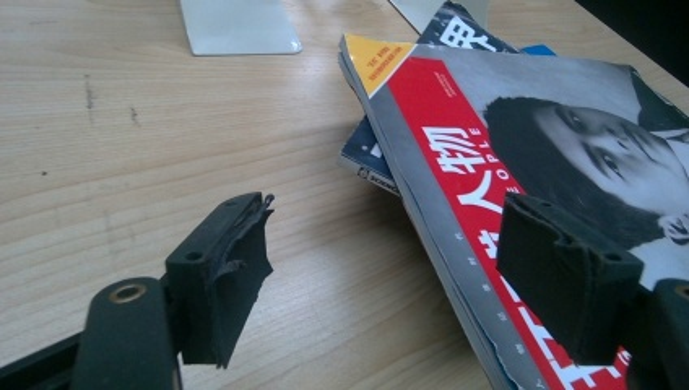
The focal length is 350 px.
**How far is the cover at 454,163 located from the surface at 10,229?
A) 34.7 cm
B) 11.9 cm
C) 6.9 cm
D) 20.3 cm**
D) 20.3 cm

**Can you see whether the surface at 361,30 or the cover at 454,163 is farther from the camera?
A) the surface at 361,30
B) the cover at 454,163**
A) the surface at 361,30

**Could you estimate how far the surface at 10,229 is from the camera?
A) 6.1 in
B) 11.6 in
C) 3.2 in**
A) 6.1 in

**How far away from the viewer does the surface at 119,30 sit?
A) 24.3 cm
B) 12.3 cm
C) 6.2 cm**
A) 24.3 cm

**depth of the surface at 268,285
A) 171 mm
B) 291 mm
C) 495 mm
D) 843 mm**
A) 171 mm

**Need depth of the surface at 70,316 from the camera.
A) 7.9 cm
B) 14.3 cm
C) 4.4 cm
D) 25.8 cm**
B) 14.3 cm

